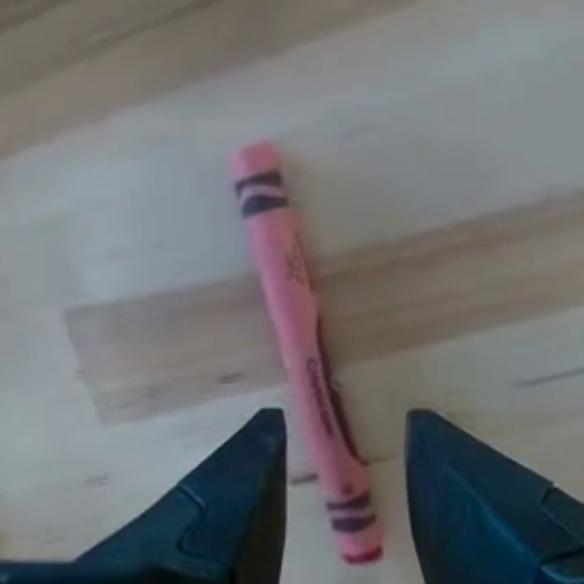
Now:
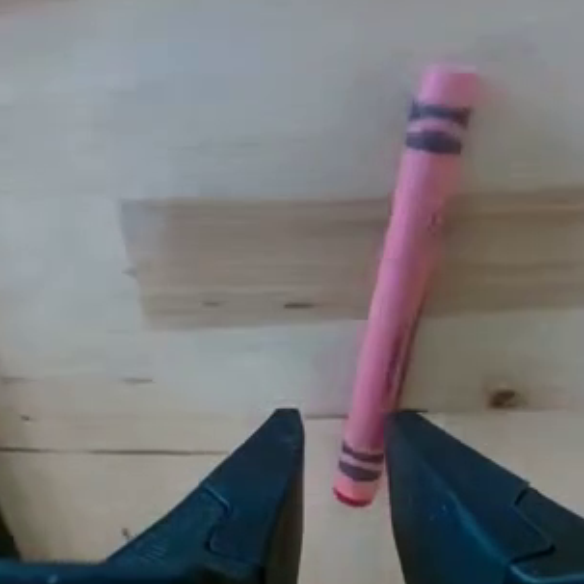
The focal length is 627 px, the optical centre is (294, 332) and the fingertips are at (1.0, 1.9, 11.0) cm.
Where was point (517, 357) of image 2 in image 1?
[435, 389]
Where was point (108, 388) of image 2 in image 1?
[73, 492]
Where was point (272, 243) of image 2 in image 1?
[192, 326]
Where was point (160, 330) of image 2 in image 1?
[115, 424]
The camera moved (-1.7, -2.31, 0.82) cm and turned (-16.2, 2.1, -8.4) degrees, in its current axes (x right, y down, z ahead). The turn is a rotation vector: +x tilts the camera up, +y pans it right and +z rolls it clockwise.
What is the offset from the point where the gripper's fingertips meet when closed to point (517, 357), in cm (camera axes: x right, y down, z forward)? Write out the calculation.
In image 1: (435, 389)
Lens distortion: small
Corrected for the turn = (435, 389) rotated by (16.2, -2.1, 8.4) degrees = (416, 230)
Disparity in y = 230 - 357 = -127 px
Pixels from centre = 230 - 332 = -102 px
Depth = (focal length * move down - pixels from centre * move ahead) / disparity = (627 * (-2.31) - (-102) * 0.82) / (-127) = (-1448.37 - (-83.64)) / (-127) = -1364.73 / (-127) = 10.7 cm
Right of the camera = (x - centre x) * depth / focal length = (517 - 294) * 10.7 / 627 = 3.8 cm
Down from the camera = (y - centre y) * depth / focal length = (357 - 332) * 10.7 / 627 = 0.4 cm
From the fingertips = (right, down, depth) - fingertips = (3.8, 0.4, 10.7) - (1.0, 1.9, 11.0) = (2.8, -1.5, -0.3) cm
Between the fingers? maybe
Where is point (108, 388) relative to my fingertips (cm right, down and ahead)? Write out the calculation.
In image 1: (73, 492)
Lens distortion: small
Corrected for the turn = (73, 492) rotated by (16.2, -2.1, 8.4) degrees = (44, 278)
Disparity in y = 278 - 388 = -110 px
Pixels from centre = 278 - 332 = -54 px
Depth = (focal length * move down - pixels from centre * move ahead) / disparity = (627 * (-2.31) - (-54) * 0.82) / (-110) = (-1448.37 - (-44.28)) / (-110) = -1404.09 / (-110) = 12.8 cm
Right of the camera = (x - centre x) * depth / focal length = (108 - 294) * 12.8 / 627 = -3.8 cm
Down from the camera = (y - centre y) * depth / focal length = (388 - 332) * 12.8 / 627 = 1.1 cm
From the fingertips = (right, down, depth) - fingertips = (-3.8, 1.1, 12.8) - (1.0, 1.9, 11.0) = (-4.8, -0.8, 1.8) cm
Between the fingers? no
